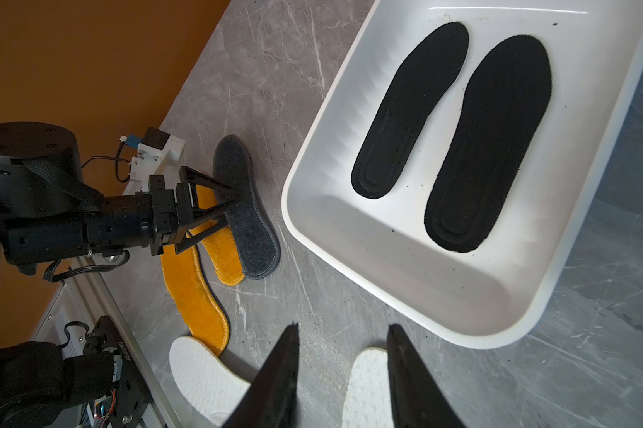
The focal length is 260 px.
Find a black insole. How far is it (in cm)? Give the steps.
Pixel: (429, 69)
Endpoints: (357, 193), (456, 22)
Size in pixels = √((456 − 357)² + (193 − 22)²) = 198 px
Actual size ≈ 23.8 cm
Distance = focal length × actual size ÷ size in pixels = 260 × 23.8 ÷ 198 = 31.3 cm
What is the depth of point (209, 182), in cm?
31.9
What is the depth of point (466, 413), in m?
0.23
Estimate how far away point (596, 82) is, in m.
0.25
